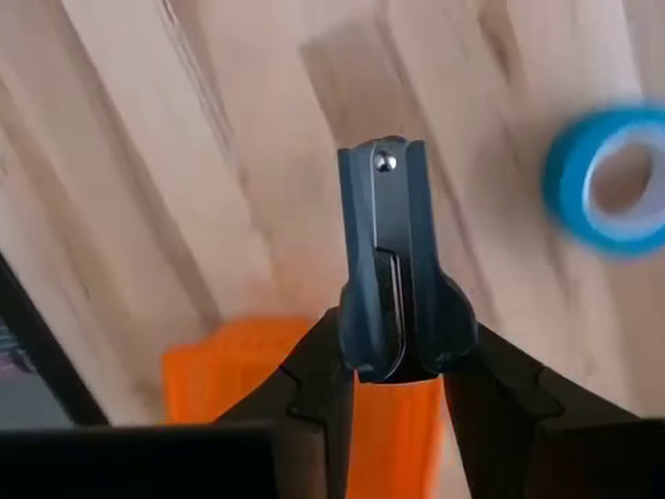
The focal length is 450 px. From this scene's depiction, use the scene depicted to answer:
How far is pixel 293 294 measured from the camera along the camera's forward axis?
232 millimetres

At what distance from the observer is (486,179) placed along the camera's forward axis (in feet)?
0.668

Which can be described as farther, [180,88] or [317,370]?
[180,88]

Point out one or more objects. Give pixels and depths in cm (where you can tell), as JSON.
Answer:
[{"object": "dark stapler", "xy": [385, 251], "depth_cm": 8.4}, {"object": "orange basket", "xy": [226, 366]}, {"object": "blue tape", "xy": [631, 178], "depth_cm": 19.4}]

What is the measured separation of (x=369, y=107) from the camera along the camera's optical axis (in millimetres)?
200

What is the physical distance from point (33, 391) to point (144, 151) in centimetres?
18.2

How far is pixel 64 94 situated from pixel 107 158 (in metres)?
0.033

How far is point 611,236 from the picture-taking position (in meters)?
0.187

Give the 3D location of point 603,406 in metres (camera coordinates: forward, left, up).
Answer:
(0.059, -0.037, -0.022)

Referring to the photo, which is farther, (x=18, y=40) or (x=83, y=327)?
(x=83, y=327)

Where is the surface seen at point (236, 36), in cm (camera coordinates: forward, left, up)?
(19.8, 4.1, 9.3)

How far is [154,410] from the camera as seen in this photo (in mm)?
263

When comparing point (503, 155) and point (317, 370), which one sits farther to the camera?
point (503, 155)

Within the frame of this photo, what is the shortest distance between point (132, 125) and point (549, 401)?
0.212m

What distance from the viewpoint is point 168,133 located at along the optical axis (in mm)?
214

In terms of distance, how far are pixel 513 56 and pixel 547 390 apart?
0.167 metres

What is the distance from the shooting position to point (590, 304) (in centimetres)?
21.6

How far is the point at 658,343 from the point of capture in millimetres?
218
